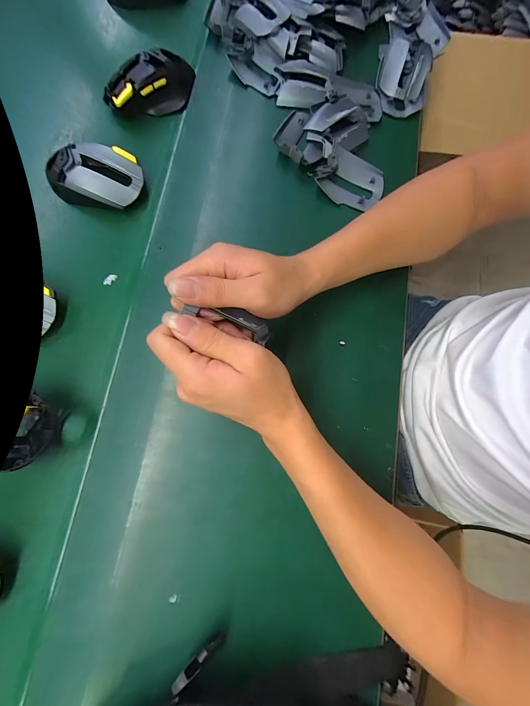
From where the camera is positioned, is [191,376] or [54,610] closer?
[191,376]

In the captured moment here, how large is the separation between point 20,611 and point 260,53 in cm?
66.7

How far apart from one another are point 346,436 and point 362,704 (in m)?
0.223

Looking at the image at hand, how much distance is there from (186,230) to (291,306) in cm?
18.4

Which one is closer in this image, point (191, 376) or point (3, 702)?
point (191, 376)

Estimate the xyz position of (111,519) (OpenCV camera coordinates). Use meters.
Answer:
(-0.145, 0.158, 0.274)

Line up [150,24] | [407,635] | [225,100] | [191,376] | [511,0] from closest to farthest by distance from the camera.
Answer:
[191,376]
[407,635]
[225,100]
[150,24]
[511,0]

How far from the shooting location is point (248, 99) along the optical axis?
37.7 centimetres

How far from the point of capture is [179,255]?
33.0cm

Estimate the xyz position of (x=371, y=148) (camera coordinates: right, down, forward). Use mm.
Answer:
(138, -265, 377)

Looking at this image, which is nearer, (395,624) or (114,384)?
(395,624)

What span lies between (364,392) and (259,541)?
0.592ft

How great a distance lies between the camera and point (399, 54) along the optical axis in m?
0.372

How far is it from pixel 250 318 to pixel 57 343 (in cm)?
22.4

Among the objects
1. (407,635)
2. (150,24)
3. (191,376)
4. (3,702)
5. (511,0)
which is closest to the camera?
(191,376)

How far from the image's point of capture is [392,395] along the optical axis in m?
0.309

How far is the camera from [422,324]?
16.82 inches

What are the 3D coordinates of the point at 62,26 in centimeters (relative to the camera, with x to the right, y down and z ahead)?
(-70.9, -114.1, 101.6)

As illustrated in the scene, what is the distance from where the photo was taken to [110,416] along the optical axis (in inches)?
11.63

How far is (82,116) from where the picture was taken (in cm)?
37.0

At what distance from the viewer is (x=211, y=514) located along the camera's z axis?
280 mm

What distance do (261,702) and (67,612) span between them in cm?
18.3

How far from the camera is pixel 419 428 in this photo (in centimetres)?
35.6
